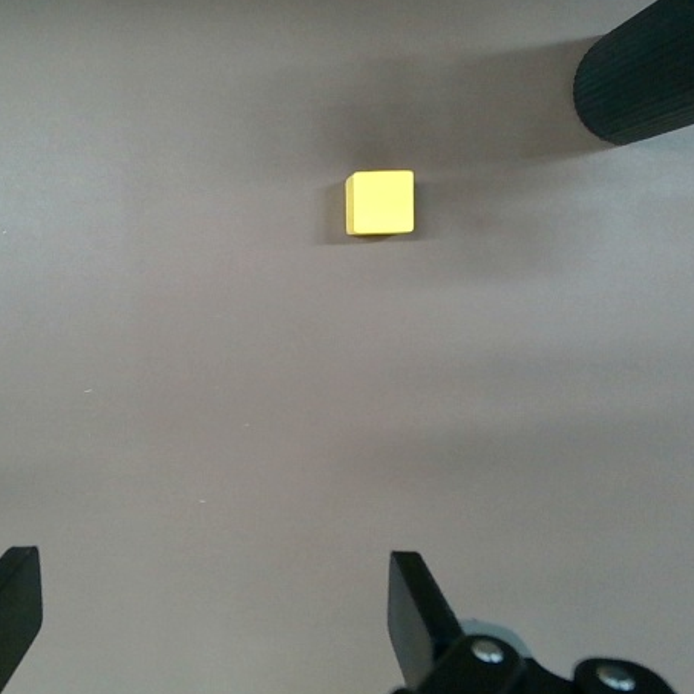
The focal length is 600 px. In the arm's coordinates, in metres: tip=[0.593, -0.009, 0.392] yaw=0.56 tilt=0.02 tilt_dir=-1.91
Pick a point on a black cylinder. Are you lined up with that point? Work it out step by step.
Black cylinder: pixel (665, 72)
Spot straight below the gripper: (249, 360)
Error right in the image ~ 0.287 m
Error up in the image ~ 0.214 m
Image right, in the arm's axes = (cos(yaw), sin(yaw)) = (cos(0.56), sin(0.56)) = (0.847, 0.531)
Image up, in the arm's axes = (-sin(yaw), cos(yaw)) = (-0.531, 0.847)
Move = error right * image right + error up * image up = 0.287 * (0.847, 0.531) + 0.214 * (-0.531, 0.847) = (0.129, 0.334) m
Goal = tip + move = (0.593, -0.009) + (0.129, 0.334) = (0.722, 0.325) m
Distance to move = sqrt(0.129**2 + 0.334**2) = 0.358 m
Lined up (within 0.02 m)? 0.358 >= 0.02, so no
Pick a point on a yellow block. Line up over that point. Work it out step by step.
Yellow block: pixel (376, 195)
Spot straight below the gripper: (249, 360)
Error right in the image ~ 0.105 m
Error up in the image ~ 0.143 m
Image right, in the arm's axes = (cos(yaw), sin(yaw)) = (cos(0.56), sin(0.56)) = (0.847, 0.531)
Image up, in the arm's axes = (-sin(yaw), cos(yaw)) = (-0.531, 0.847)
Move = error right * image right + error up * image up = 0.105 * (0.847, 0.531) + 0.143 * (-0.531, 0.847) = (0.013, 0.177) m
Goal = tip + move = (0.593, -0.009) + (0.013, 0.177) = (0.606, 0.168) m
Distance to move = sqrt(0.013**2 + 0.177**2) = 0.177 m
Lined up before moving (within 0.02 m)? 0.177 >= 0.02, so no
